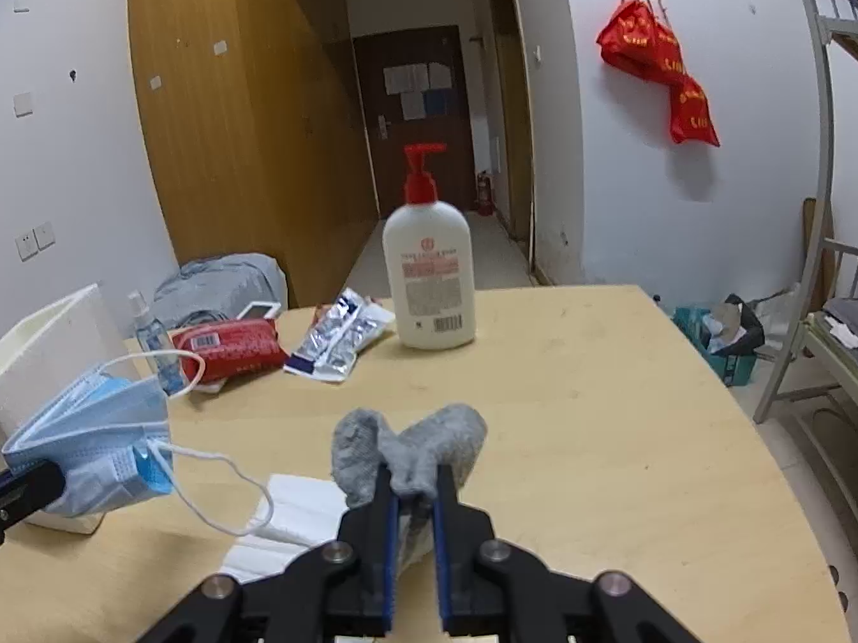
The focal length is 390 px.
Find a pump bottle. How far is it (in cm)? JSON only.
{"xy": [429, 279], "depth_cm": 35.0}
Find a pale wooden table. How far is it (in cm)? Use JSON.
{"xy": [573, 420], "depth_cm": 29.4}
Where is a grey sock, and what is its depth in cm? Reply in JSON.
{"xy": [413, 445], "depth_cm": 12.2}
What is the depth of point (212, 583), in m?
0.06
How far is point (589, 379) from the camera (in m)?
0.33
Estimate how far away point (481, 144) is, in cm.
338.6
